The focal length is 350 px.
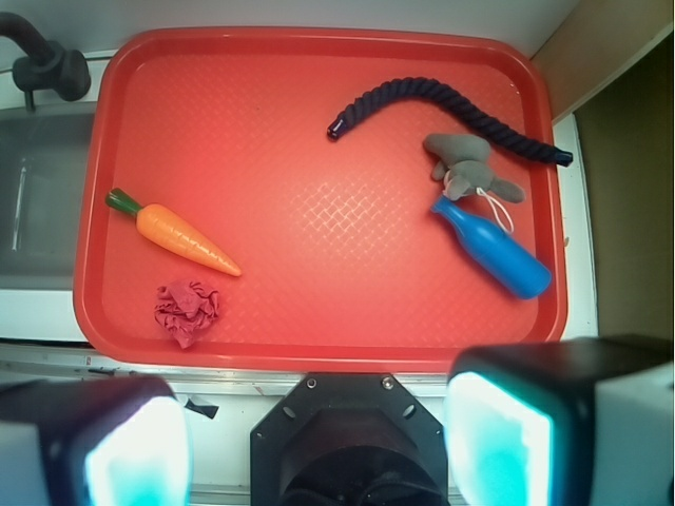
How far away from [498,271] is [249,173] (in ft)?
0.746

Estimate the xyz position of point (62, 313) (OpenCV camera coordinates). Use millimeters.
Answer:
(-228, 49, 293)

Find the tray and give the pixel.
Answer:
(107, 307)

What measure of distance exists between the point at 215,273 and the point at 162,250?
0.051 metres

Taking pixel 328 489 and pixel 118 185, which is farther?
pixel 118 185

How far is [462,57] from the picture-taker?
32.4 cm

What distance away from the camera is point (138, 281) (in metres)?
0.294

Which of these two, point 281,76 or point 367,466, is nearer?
point 367,466

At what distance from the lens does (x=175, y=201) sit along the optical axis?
30.3 centimetres

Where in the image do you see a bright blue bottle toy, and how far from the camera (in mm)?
[496, 250], 274 mm

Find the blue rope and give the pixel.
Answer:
[443,104]

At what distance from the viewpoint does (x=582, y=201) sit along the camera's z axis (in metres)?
0.319

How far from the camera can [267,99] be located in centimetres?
31.6

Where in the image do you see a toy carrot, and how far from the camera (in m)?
(174, 233), 0.282 m

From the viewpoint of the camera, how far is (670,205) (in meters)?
0.234

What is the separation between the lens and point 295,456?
22.2cm

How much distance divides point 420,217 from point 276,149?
0.142 meters

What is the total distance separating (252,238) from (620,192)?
324 millimetres

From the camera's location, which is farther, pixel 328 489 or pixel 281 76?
pixel 281 76

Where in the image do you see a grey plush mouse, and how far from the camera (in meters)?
(464, 166), 0.273 meters

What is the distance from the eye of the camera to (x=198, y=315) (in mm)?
277

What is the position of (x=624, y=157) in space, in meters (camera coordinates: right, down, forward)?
(0.261, -0.086, 0.275)

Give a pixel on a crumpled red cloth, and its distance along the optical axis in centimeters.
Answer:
(187,309), 26.9 centimeters
